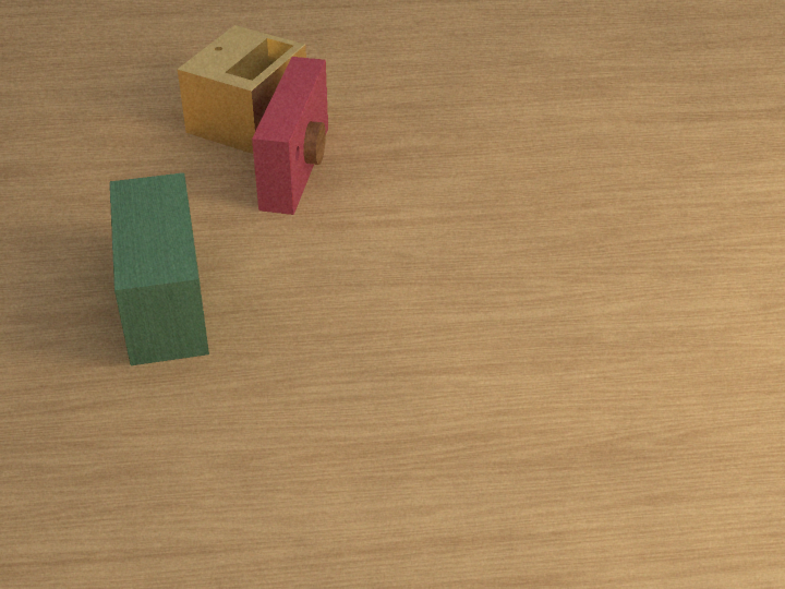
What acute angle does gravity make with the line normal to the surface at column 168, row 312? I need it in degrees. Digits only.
90
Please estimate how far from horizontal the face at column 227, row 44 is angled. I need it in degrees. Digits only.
1
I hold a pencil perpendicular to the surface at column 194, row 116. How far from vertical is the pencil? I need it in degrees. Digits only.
90
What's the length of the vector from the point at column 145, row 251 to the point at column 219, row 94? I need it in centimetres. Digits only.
17.1
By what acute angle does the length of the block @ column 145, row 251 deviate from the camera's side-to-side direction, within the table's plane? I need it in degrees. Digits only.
78
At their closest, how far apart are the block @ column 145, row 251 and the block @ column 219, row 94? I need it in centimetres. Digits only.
9.5
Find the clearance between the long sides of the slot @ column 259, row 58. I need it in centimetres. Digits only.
2.0
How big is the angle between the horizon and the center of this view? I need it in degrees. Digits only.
42
